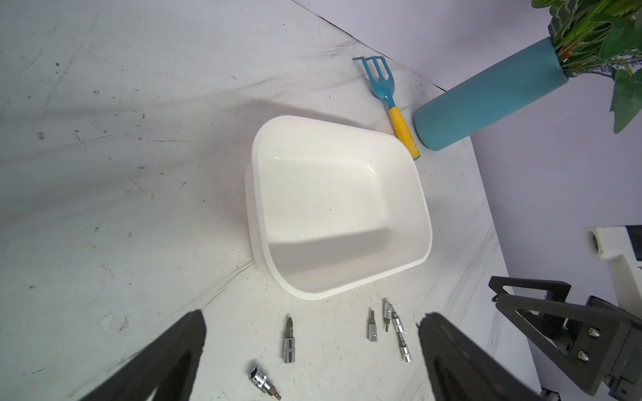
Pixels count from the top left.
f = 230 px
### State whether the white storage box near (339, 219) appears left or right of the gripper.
right

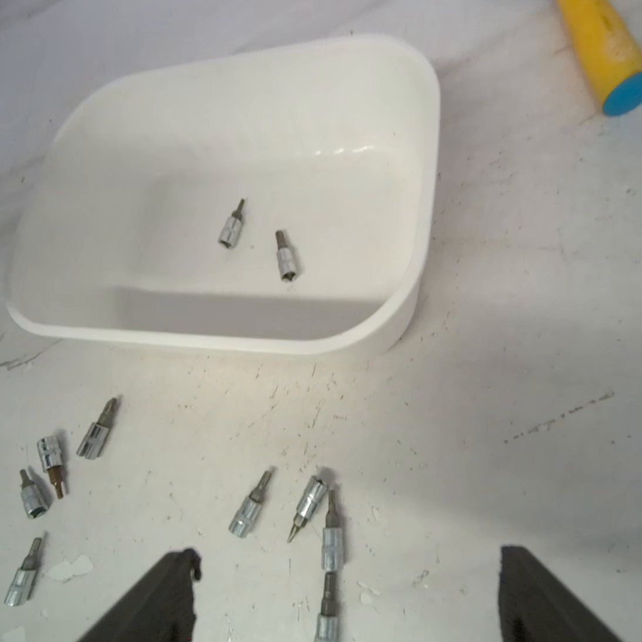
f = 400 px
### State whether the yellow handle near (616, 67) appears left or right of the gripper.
right

